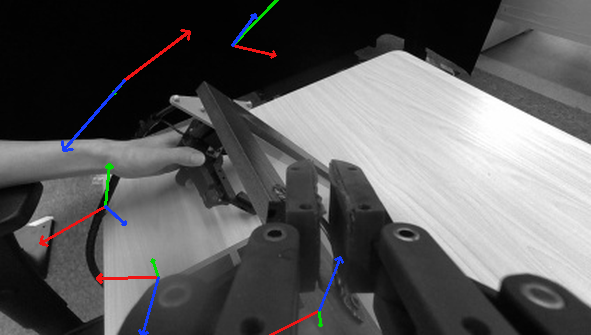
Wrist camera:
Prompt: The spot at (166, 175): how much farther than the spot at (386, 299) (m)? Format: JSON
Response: {"answer_m": 0.400}

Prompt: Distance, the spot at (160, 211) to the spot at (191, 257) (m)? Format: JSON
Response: {"answer_m": 0.099}

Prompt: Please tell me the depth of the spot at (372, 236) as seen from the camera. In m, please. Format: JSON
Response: {"answer_m": 0.079}

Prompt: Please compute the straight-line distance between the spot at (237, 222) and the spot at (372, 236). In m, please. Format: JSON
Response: {"answer_m": 0.326}

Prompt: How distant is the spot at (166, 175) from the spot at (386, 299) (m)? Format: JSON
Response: {"answer_m": 0.458}

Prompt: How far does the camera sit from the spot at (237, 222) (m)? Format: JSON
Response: {"answer_m": 0.387}

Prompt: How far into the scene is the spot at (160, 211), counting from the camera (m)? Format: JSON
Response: {"answer_m": 0.423}

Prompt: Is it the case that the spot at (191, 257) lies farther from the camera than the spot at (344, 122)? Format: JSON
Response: {"answer": false}

